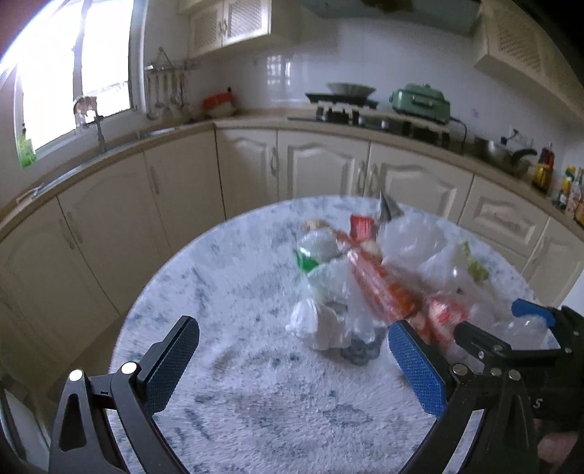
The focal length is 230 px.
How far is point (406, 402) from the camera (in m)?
0.148
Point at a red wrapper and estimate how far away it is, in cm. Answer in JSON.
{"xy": [392, 302], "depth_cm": 18.2}
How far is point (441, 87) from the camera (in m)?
0.818
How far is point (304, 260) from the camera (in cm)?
26.1
